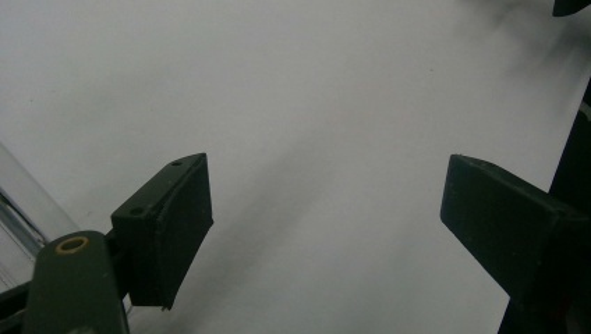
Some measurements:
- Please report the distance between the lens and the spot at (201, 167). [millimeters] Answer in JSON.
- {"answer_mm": 92}
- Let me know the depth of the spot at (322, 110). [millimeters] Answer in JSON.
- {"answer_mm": 185}
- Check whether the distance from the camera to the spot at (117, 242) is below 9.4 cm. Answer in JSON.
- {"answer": true}
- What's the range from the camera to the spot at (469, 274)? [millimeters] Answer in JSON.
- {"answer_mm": 166}
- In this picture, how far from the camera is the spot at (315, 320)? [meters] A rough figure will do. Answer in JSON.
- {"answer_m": 0.14}
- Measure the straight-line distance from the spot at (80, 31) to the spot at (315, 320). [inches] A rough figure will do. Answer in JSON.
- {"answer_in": 8}
